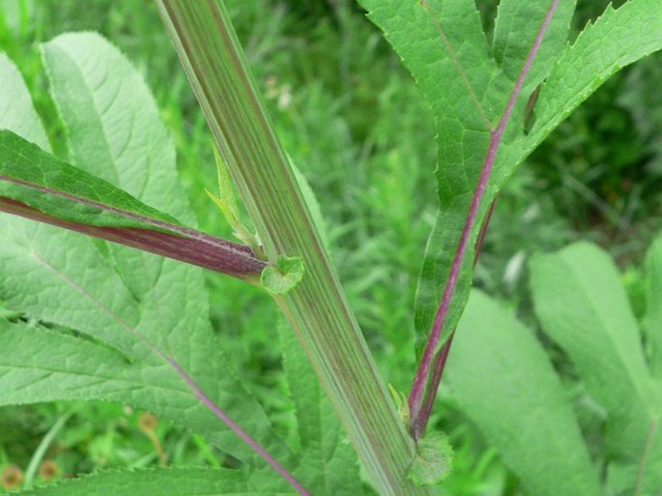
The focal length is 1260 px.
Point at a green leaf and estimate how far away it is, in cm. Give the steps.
Location: (113, 120)
Opposite edges: (59, 37), (188, 224)
Span in the image = √((188 − 59)² + (224 − 37)²) = 227 px
True span ≈ 4.9 cm
Depth = focal length × true span / span in the image = 1260 × 4.9 / 227 = 27.2 cm
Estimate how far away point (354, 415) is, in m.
0.227
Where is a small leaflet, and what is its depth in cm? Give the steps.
Location: (431, 460)
Opposite edges: (419, 485), (444, 434)
Span in the image = √((444 − 419)² + (485 − 434)²) = 57 px
True span ≈ 1.0 cm
Depth = focal length × true span / span in the image = 1260 × 1.0 / 57 = 22.1 cm
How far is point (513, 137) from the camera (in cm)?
23.5
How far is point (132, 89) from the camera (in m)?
0.272
